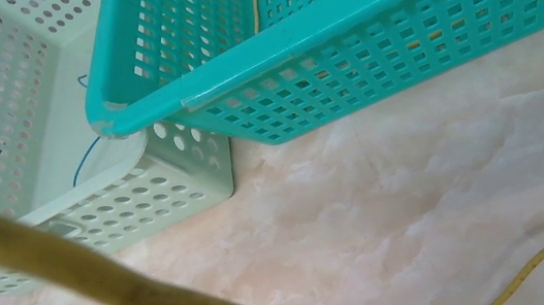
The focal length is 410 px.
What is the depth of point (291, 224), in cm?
24.0
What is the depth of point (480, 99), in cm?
21.2
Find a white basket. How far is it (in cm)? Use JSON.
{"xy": [146, 180], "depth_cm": 21.7}
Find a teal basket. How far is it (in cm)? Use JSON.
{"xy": [371, 10], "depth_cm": 13.0}
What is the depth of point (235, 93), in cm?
18.2
